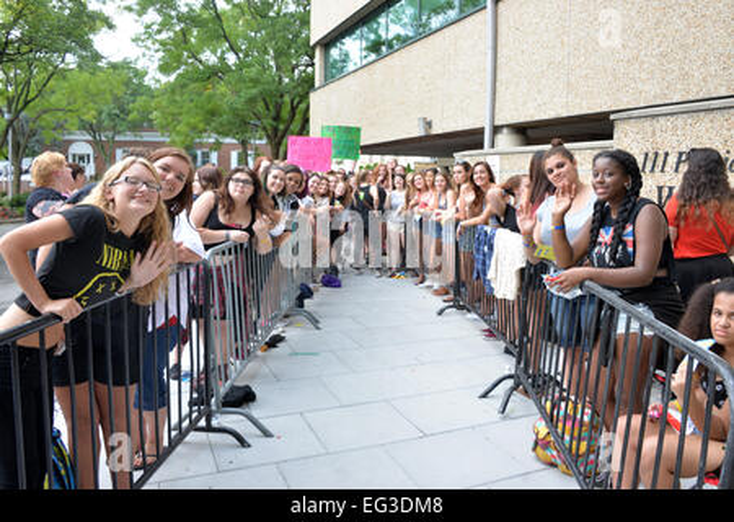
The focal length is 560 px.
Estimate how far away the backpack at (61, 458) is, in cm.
251.6
